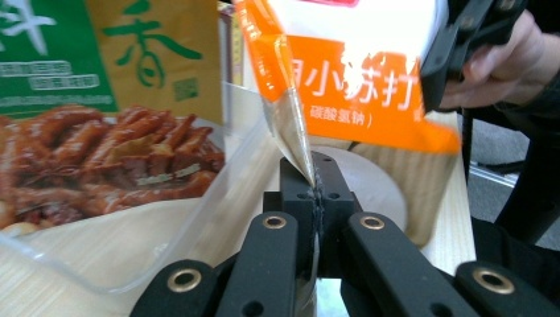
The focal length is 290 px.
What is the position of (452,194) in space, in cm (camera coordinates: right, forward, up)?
(17.3, 28.7, -3.6)

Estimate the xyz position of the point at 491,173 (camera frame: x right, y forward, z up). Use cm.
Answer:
(105.1, 141.1, -7.4)

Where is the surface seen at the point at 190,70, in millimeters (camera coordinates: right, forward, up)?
(-51, 163, 50)

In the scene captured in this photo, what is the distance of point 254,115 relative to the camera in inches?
11.22

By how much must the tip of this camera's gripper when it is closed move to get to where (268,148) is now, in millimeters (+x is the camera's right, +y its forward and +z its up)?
(-22, 189, 18)

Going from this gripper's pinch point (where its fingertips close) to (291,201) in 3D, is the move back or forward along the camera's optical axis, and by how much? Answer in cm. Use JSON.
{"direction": "back", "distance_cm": 3.2}

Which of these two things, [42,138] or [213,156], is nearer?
[42,138]

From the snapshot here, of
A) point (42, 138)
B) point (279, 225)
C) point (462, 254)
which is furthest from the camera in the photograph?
point (462, 254)

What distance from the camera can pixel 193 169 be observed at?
213mm

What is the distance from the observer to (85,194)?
194 millimetres

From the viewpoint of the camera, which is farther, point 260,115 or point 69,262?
point 260,115

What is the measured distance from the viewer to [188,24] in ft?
0.477

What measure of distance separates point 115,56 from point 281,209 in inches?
4.69

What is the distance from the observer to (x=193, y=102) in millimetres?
176

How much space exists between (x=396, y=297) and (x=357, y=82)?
0.378 feet

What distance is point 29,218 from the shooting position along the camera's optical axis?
7.59 inches

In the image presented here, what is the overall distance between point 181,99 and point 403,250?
150mm

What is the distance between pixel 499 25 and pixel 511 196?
0.374 metres

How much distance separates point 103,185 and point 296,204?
0.551ft

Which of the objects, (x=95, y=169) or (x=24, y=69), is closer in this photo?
(x=24, y=69)

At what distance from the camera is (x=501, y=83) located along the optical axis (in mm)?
233

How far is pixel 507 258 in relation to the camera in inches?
13.13

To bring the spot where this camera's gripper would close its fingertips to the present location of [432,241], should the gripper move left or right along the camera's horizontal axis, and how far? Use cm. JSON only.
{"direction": "right", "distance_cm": 12.0}

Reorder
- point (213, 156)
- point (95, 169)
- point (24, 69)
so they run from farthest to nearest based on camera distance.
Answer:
point (213, 156) → point (95, 169) → point (24, 69)

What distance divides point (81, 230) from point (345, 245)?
0.212 metres

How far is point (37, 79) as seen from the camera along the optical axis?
137mm

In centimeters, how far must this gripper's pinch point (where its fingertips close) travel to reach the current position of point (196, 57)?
9.6
